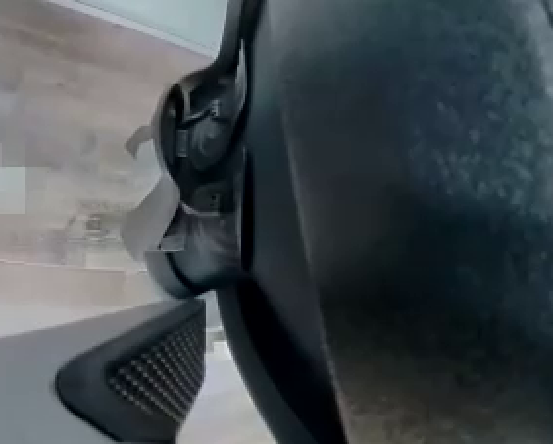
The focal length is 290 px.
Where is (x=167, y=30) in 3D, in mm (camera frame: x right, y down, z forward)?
(-432, -670, 955)

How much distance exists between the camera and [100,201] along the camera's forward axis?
860mm

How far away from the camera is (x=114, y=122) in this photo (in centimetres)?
90.4

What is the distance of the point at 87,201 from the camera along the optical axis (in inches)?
33.16

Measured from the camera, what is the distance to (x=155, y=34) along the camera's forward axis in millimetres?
957

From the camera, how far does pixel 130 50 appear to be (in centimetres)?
92.7

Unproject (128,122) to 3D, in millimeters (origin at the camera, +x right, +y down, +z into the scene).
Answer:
(-492, -302, 923)

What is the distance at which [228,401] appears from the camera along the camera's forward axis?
937mm

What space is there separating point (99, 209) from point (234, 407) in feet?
2.401

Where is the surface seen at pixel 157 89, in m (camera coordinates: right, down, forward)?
(-0.429, -0.440, 0.971)

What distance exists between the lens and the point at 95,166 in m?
0.863

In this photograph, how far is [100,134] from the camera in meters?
0.882

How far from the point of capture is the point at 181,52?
1.008 m
